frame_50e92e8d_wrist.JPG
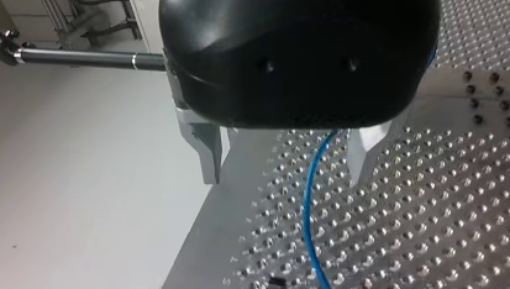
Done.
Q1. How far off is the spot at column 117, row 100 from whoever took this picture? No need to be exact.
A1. 1.8 metres

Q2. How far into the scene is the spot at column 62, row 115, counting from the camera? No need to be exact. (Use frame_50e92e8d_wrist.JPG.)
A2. 1.8 metres

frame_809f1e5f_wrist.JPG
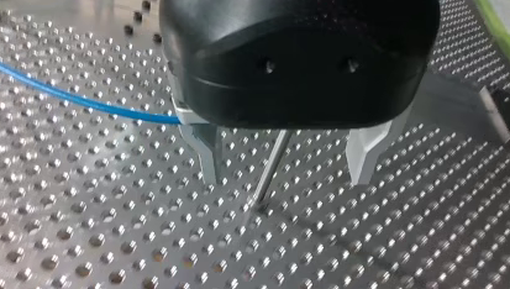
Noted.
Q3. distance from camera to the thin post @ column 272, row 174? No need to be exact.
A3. 0.3 metres

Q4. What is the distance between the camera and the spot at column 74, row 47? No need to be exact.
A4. 0.4 metres

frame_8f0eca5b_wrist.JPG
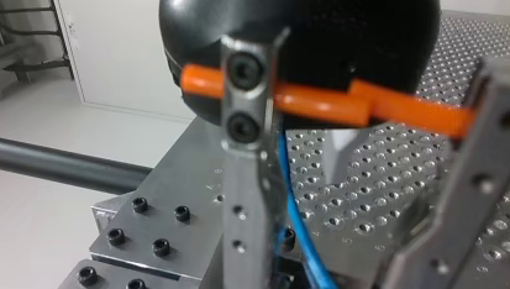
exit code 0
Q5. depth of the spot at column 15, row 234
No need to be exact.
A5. 1.1 metres

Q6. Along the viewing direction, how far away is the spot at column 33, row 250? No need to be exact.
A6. 1.1 metres

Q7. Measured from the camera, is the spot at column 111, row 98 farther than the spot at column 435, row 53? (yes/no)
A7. yes

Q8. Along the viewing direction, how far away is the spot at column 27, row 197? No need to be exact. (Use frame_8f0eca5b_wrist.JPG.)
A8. 1.3 metres

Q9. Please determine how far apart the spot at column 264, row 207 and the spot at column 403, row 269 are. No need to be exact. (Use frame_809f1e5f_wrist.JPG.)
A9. 0.1 metres

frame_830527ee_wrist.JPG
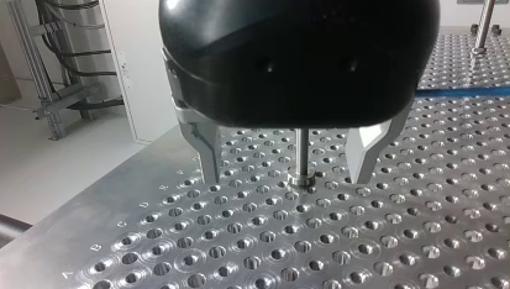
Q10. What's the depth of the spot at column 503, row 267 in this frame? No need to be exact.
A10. 0.2 metres

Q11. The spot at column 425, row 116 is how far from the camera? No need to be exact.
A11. 0.3 metres

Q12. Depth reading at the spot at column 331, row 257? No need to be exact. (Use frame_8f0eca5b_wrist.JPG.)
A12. 0.2 metres

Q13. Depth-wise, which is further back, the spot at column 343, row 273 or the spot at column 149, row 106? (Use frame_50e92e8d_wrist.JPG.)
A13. the spot at column 149, row 106

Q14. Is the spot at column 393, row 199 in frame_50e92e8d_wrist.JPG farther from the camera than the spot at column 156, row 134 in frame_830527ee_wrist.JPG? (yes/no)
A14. no

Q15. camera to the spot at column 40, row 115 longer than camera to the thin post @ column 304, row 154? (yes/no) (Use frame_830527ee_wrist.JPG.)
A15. yes

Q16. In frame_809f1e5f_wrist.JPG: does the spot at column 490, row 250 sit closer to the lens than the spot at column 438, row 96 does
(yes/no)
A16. yes

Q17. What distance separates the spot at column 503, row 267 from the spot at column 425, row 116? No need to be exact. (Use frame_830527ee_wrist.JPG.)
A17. 0.2 metres

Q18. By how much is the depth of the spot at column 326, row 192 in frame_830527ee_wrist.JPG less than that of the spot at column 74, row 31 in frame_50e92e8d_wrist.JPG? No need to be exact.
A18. 1.8 metres

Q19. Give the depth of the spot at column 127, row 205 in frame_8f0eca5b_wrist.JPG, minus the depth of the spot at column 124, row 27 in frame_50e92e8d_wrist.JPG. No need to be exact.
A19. -1.9 metres

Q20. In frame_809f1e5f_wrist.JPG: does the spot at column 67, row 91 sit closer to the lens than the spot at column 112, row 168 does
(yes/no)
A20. no

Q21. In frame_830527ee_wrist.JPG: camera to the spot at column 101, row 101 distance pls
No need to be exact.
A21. 2.0 metres

